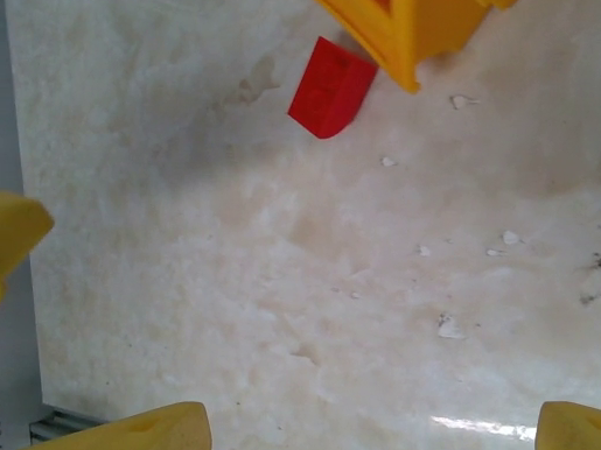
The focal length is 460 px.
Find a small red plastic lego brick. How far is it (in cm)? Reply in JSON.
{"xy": [337, 79], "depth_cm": 25.2}
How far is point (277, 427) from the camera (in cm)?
32.8
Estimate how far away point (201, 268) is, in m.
0.376
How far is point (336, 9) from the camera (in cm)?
22.4
